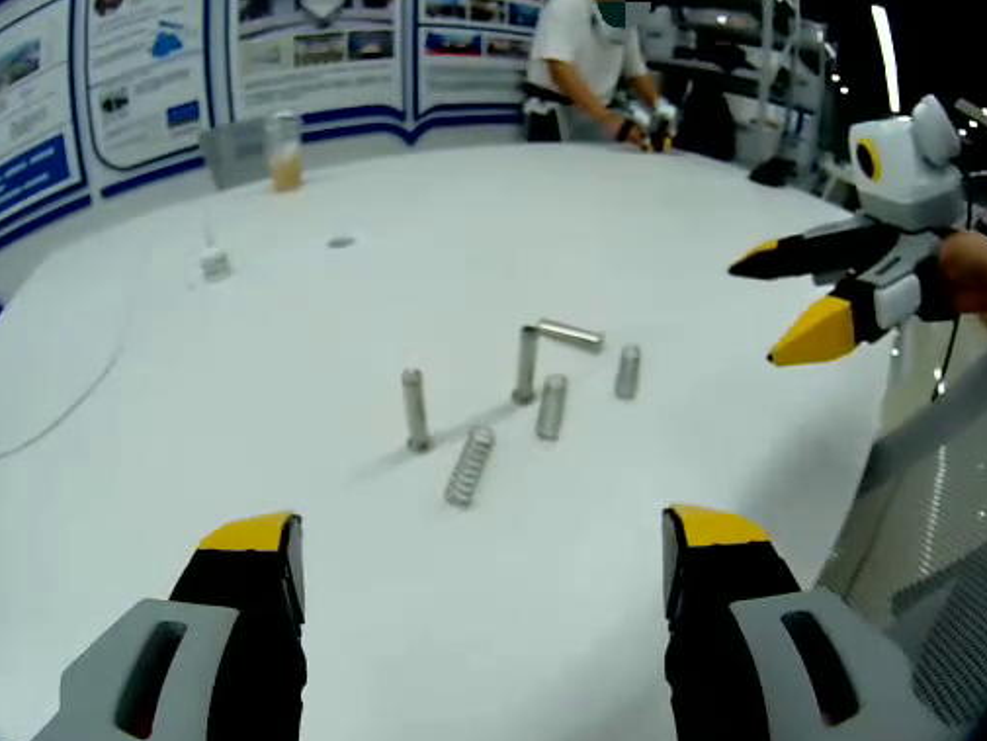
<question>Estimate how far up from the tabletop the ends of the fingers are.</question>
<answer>approx. 0.091 m</answer>
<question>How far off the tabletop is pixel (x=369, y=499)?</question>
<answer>approx. 0.000 m</answer>
